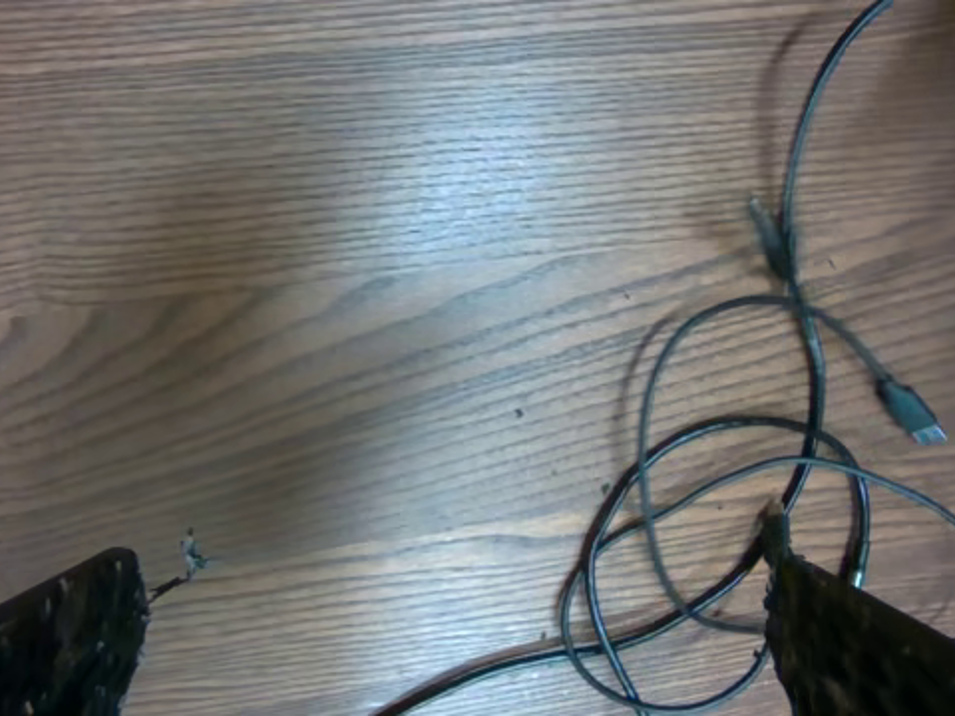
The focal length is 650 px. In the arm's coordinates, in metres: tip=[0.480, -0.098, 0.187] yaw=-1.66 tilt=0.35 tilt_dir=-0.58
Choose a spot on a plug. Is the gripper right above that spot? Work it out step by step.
Plug: at (908, 408)
Going straight down, the gripper lands at: (388, 369)
Offset right in the image ≈ 0.252 m
Offset up in the image ≈ -0.022 m
Image right, in the arm's axes = (cos(yaw), sin(yaw)) = (cos(-1.66), sin(-1.66)) = (-0.089, -0.996)
Image up, in the arm's axes = (-sin(yaw), cos(yaw)) = (0.996, -0.089)
Move = offset right × image right + offset up × image up = 0.252 × (-0.089, -0.996) + (-0.022) × (0.996, -0.089) = (-0.044, -0.249) m
Goal = tip + move = (0.480, -0.098) + (-0.044, -0.249) = (0.436, -0.347) m
Distance to move = √((-0.044)² + (-0.249)²) = 0.253 m
Lined up (within 0.02 m)? 0.253 ≥ 0.02, so no
